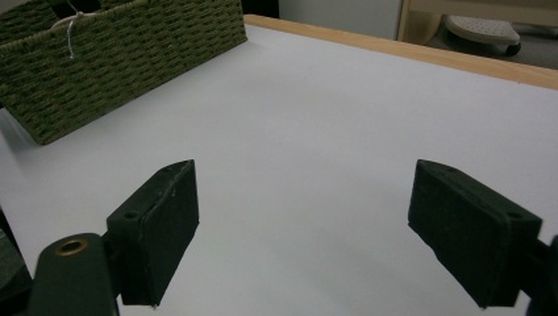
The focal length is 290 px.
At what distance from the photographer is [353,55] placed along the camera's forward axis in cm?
44.7

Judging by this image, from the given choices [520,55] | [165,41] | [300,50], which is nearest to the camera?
[165,41]

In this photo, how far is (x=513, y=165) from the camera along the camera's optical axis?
25.8cm

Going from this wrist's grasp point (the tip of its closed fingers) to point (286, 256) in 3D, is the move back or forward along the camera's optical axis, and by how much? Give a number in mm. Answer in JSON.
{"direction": "forward", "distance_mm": 110}

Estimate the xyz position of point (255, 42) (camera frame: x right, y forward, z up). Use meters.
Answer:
(-0.042, 0.535, 0.215)

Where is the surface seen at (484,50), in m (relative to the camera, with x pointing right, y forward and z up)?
(1.137, 1.562, 0.589)

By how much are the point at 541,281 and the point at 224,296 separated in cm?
18.8

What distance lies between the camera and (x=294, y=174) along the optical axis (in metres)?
0.284

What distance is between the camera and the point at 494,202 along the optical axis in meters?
0.070

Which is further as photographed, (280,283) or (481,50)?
(481,50)

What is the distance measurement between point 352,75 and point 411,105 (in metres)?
0.102

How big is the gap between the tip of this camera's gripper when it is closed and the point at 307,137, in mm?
213

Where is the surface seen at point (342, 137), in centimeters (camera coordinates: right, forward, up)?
(7.1, 31.4, 2.2)

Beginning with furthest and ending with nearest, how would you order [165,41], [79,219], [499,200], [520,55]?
[520,55] → [165,41] → [79,219] → [499,200]

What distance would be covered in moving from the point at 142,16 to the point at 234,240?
34.0cm

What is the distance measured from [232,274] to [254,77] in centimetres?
30.5

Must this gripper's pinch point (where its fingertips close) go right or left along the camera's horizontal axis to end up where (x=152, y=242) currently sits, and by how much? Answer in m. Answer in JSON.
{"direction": "left", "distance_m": 0.039}

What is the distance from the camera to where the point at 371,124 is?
1.063 ft

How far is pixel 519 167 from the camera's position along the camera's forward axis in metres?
0.255

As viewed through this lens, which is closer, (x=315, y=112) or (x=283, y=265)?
(x=283, y=265)

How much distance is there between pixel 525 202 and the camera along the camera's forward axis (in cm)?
23.0

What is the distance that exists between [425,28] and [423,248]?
1.749 metres

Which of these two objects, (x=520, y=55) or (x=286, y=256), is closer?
(x=286, y=256)

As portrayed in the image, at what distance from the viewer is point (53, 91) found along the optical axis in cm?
35.3

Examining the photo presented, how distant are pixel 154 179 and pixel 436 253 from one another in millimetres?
88

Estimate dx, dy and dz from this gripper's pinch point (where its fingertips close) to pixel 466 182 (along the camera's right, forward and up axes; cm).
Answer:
(4.5, -3.2, 0.0)

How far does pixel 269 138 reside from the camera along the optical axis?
0.327 m
